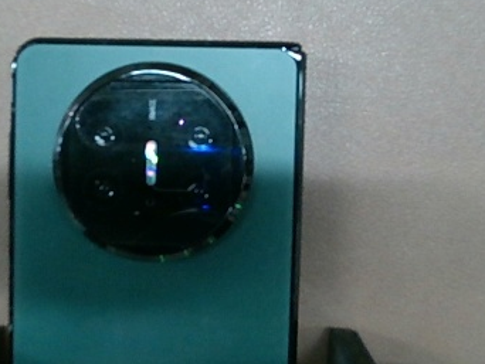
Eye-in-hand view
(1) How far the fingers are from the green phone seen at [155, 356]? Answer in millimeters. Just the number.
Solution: 36
